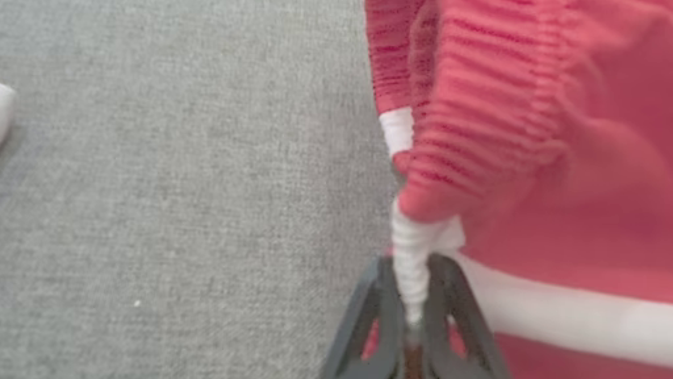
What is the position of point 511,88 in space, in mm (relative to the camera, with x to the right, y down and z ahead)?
(24, -14, 86)

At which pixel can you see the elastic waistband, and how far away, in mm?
[476,75], 88 mm

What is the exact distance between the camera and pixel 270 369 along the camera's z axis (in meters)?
0.13

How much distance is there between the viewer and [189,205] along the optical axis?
157 millimetres

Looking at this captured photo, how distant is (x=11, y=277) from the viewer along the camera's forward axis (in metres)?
0.14

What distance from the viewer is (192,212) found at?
15.6 centimetres

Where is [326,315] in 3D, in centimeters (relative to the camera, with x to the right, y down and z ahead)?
(-0.2, 2.7, 14.0)

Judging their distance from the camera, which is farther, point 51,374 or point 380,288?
point 51,374

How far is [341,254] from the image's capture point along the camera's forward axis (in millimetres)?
152

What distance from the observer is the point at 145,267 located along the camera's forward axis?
0.14 metres

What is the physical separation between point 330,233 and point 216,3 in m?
0.11

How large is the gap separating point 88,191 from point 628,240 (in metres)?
0.12

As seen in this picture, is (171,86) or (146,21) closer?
(171,86)

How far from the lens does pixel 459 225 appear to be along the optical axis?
0.312 feet

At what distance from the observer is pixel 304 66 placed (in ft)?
0.67

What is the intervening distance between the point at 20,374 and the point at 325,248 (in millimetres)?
66

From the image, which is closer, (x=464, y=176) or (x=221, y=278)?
(x=464, y=176)
